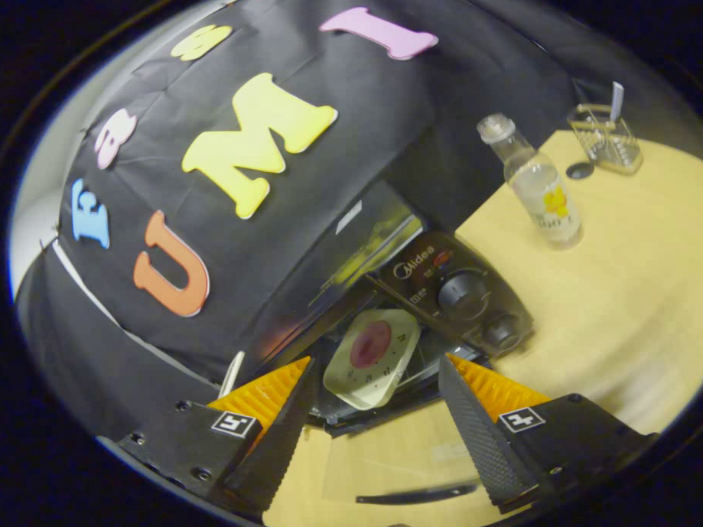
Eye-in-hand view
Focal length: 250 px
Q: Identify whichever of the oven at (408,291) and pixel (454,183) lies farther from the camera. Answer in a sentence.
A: Between the oven at (408,291) and pixel (454,183), the object deeper in the scene is pixel (454,183).
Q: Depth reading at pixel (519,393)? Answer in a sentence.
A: The camera sees pixel (519,393) at a depth of 79 millimetres.
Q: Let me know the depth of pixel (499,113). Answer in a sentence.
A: The range from the camera to pixel (499,113) is 411 millimetres.
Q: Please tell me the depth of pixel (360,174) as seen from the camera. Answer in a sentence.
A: Pixel (360,174) sits 513 millimetres from the camera.
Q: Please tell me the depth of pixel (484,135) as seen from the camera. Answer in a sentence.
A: The range from the camera to pixel (484,135) is 200 millimetres.
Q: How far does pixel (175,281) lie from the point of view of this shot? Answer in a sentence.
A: In this image, the depth of pixel (175,281) is roughly 595 millimetres.
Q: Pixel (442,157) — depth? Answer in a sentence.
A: From the lens, pixel (442,157) is about 484 millimetres away.
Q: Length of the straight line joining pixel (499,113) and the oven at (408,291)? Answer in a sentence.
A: Pixel (499,113) and the oven at (408,291) are 609 millimetres apart.
